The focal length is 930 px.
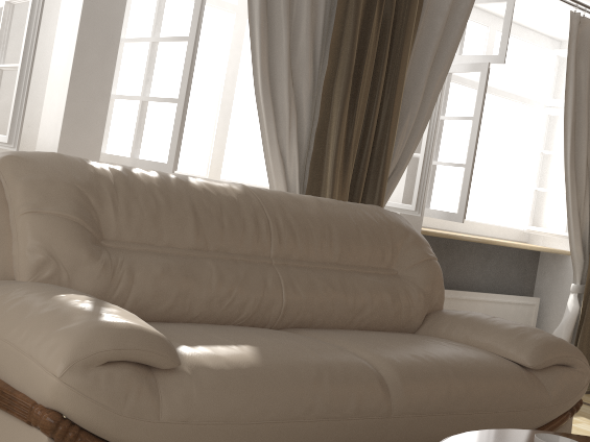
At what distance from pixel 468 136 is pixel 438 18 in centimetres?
175

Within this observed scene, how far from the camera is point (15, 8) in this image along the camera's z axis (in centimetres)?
393

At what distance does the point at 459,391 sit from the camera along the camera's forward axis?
285 cm

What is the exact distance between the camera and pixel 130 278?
8.67ft

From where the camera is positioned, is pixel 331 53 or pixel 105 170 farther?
pixel 331 53

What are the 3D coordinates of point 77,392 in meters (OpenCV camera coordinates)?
(-0.46, 0.36, 1.98)

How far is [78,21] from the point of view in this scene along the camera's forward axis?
3.75 metres

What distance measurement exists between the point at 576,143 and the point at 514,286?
1348 millimetres

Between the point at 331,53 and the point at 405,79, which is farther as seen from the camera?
the point at 405,79

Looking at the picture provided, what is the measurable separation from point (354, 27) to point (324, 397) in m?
2.11

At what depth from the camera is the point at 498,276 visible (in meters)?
6.46

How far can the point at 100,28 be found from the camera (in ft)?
12.5

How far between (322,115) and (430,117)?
3.43 ft

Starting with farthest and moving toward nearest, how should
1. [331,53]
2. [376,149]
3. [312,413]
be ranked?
[376,149]
[331,53]
[312,413]

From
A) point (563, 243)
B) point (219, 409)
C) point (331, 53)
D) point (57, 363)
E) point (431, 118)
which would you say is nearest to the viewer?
point (57, 363)

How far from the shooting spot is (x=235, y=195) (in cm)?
312

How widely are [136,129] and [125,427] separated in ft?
7.45

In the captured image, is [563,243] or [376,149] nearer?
[376,149]

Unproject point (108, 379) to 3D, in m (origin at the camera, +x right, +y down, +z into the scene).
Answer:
(-0.41, 0.35, 2.03)

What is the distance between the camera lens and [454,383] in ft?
9.36

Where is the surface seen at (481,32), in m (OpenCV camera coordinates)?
(1.26, -1.28, 6.25)

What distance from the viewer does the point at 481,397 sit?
2919mm

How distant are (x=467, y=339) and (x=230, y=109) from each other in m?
2.08
